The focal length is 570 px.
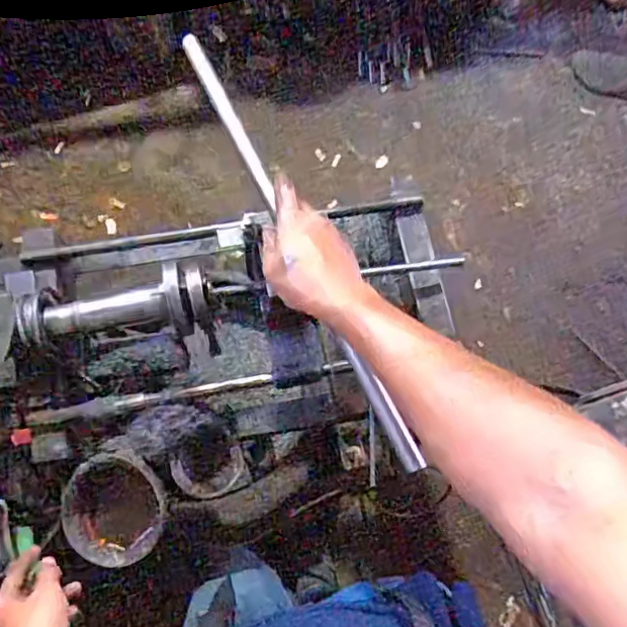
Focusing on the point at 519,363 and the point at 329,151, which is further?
the point at 329,151

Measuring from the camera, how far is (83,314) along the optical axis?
65.7 centimetres

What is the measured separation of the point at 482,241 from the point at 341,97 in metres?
0.577

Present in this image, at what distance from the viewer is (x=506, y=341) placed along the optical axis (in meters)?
1.531

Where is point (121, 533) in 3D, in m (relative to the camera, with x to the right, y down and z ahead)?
(-0.225, 0.259, 0.668)

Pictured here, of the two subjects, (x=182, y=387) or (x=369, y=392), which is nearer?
(x=369, y=392)

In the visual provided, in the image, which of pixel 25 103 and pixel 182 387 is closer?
pixel 182 387

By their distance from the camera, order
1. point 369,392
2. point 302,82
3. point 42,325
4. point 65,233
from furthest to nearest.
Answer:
point 302,82 > point 65,233 > point 42,325 > point 369,392

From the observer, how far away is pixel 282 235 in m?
0.502

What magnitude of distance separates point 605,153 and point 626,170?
3.06 inches

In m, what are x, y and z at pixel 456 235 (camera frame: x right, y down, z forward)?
(0.389, -0.213, 1.571)

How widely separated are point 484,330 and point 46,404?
118.2cm

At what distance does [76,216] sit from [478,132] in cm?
114.4

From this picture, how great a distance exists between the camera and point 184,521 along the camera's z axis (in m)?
0.687

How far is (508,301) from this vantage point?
1518mm

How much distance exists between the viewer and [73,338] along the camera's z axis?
0.656 metres

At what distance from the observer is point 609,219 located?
1593 millimetres

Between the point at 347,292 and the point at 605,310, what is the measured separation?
4.447 ft

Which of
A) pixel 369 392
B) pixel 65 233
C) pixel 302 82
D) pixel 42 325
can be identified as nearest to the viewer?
pixel 369 392

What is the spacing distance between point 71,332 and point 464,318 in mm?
1155

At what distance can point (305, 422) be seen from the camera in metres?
0.728

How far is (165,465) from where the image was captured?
680mm

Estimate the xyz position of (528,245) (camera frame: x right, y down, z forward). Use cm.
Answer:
(58.2, -18.5, 156.8)
